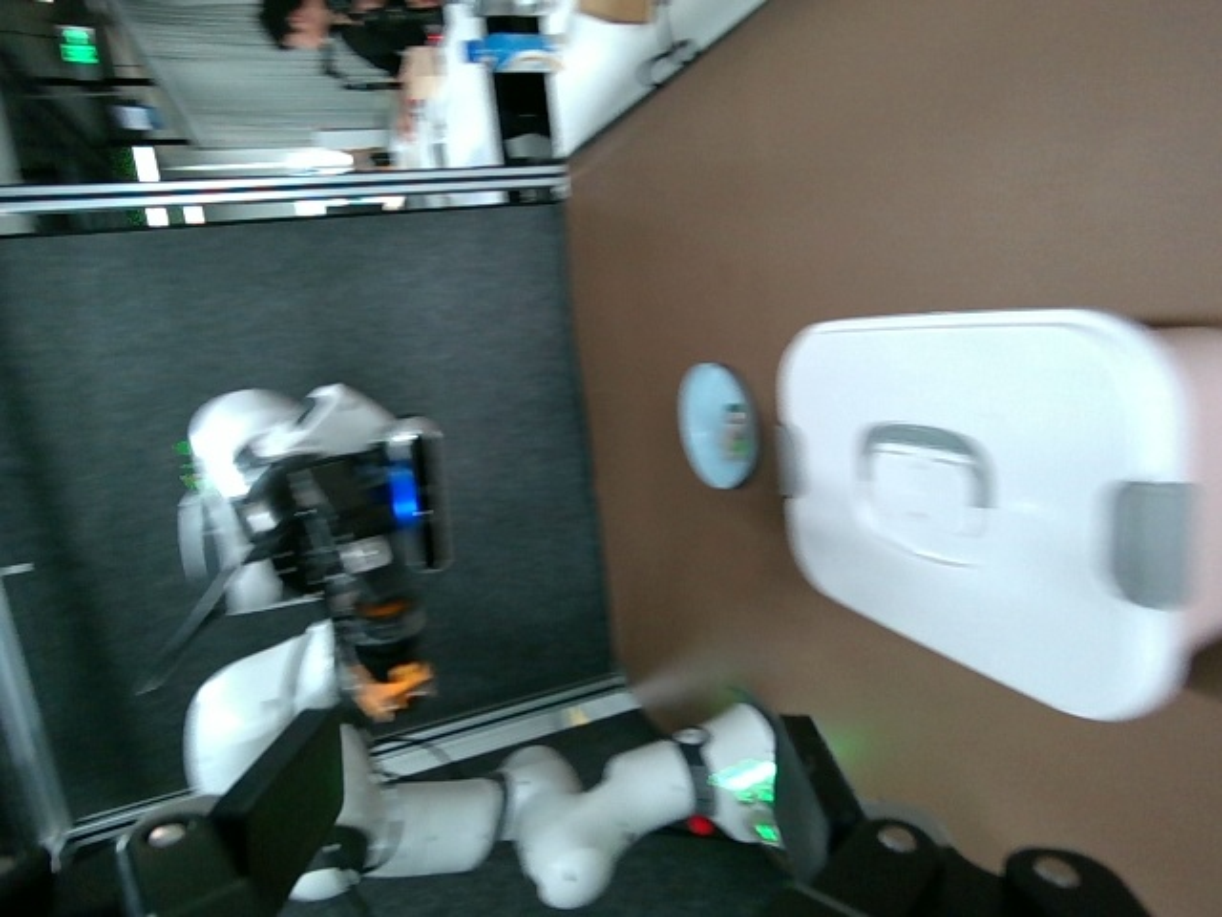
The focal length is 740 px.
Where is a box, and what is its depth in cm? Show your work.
Location: (993, 509)
Edges: (999, 312), (999, 682)
Apparent span = 682 − 312 = 370 px
Actual span ≈ 24.0 cm
Distance from the camera = focal length × actual span / apparent span = 740 × 24.0 / 370 = 48.0 cm
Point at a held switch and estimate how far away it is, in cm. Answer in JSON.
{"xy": [392, 677], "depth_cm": 46.5}
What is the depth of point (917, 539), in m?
0.530
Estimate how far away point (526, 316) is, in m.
1.651
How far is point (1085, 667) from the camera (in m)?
0.421
